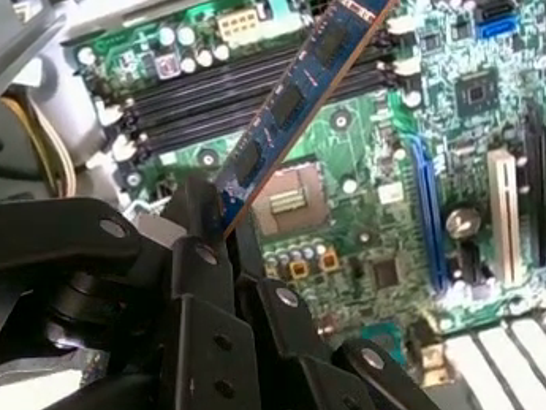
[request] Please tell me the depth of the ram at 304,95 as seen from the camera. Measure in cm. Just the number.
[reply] 14
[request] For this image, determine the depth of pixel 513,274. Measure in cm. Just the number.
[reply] 39
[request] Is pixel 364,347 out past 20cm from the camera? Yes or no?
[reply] No.
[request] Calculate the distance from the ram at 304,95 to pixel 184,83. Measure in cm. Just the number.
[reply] 20
